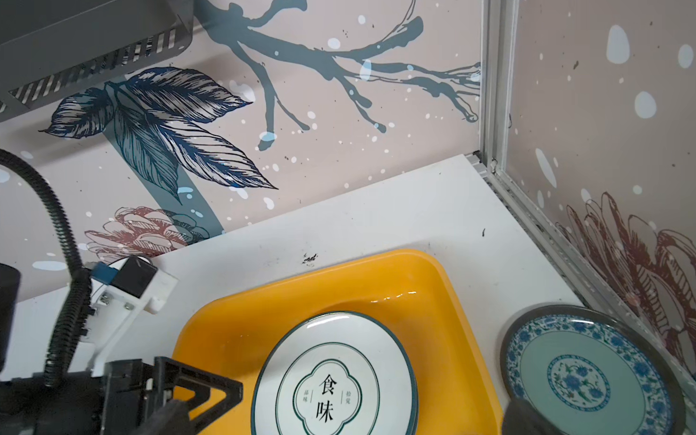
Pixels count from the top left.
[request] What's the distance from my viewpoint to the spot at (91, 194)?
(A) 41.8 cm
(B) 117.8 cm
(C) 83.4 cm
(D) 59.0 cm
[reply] (D)
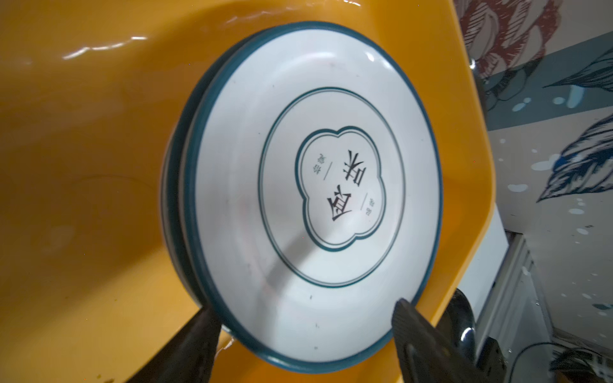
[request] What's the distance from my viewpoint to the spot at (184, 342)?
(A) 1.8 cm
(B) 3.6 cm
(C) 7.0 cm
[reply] (C)
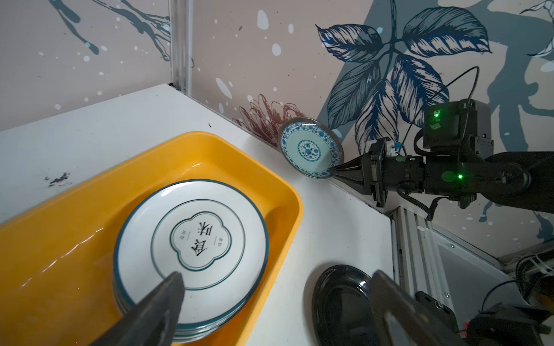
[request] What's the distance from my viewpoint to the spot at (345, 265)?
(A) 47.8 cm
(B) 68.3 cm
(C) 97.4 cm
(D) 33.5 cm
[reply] (D)
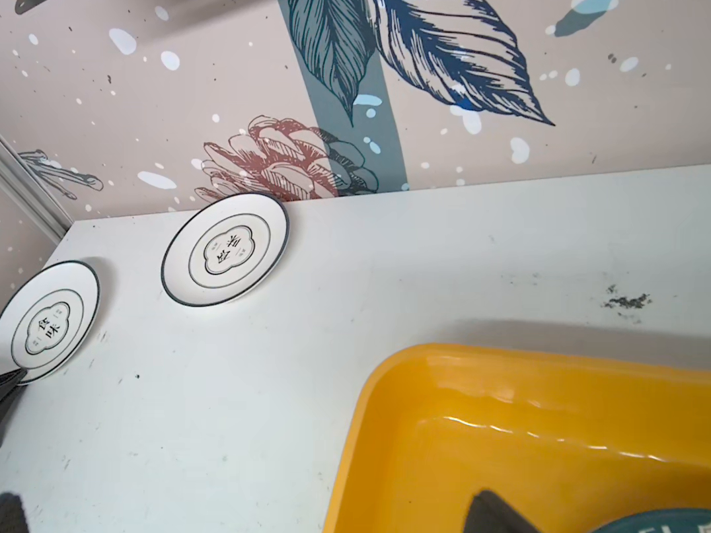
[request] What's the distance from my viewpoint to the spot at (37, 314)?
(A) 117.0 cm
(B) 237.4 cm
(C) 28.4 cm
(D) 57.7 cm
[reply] (D)
